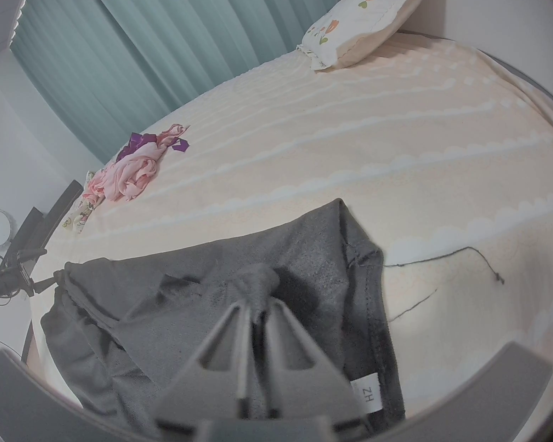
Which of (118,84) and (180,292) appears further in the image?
(118,84)

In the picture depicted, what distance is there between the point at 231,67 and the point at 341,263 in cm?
153.3

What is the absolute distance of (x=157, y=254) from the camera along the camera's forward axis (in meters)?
0.164

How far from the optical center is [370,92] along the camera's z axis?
228 millimetres

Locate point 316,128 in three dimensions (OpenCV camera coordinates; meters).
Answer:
(0.054, -0.117, 0.217)

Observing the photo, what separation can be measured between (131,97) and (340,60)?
1851 millimetres

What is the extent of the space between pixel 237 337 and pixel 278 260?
0.059 meters

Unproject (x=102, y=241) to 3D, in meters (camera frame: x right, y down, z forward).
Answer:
(-0.354, 0.051, 0.278)

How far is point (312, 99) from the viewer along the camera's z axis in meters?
0.272

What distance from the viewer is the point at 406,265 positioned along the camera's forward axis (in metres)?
0.102

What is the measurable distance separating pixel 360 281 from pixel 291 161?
0.466ft

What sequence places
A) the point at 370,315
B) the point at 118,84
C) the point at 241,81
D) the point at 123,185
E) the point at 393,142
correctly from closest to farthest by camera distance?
1. the point at 370,315
2. the point at 393,142
3. the point at 123,185
4. the point at 241,81
5. the point at 118,84

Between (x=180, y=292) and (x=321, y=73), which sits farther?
(x=321, y=73)

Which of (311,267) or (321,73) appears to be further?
(321,73)

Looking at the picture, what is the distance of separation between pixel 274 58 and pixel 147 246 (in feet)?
4.713

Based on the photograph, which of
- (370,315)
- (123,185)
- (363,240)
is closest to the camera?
(370,315)

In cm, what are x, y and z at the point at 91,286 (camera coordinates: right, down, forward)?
(-24.9, 9.9, 17.0)

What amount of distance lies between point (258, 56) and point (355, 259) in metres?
1.484

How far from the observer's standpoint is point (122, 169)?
317 millimetres

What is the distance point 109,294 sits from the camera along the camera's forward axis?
156 millimetres

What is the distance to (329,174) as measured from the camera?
0.167m

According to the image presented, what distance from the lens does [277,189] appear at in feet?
0.595

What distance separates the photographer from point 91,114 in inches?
46.51
